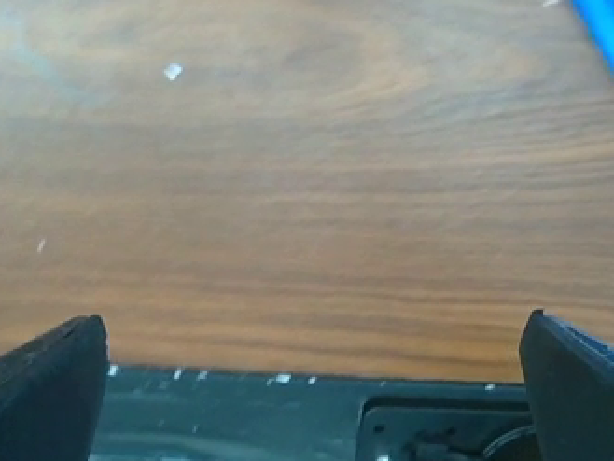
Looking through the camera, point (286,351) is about 39.2 cm away.
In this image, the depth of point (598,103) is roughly 33.2 cm.
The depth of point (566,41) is 32.0 cm.
